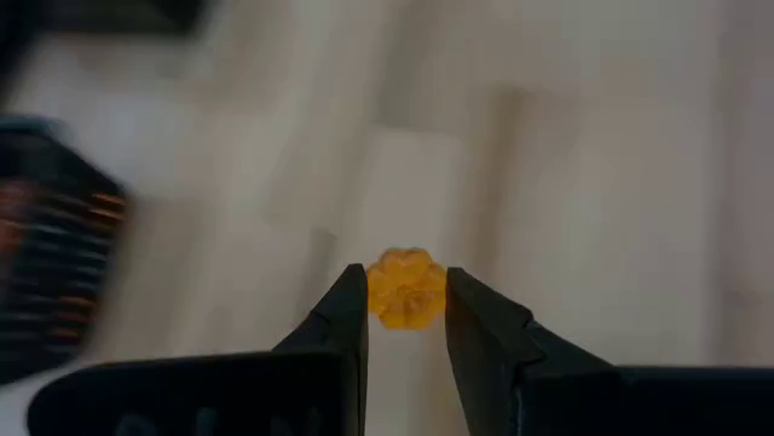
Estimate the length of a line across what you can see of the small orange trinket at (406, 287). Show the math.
Physical size ≈ 2.2 cm
Endpoints: (406, 248), (406, 328)
Size in the image = 328 - 248 = 80 px
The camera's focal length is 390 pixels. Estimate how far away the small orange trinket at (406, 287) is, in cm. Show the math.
Distance = focal length · physical size / size in the image = 390 · 2.2 / 80 = 10.7 cm
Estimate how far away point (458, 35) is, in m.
0.181
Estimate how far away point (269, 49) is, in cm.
20.5
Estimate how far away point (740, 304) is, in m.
0.130
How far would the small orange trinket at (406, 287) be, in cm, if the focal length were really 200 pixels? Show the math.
Distance = focal length · physical size / size in the image = 200 · 2.2 / 80 = 5.5 cm
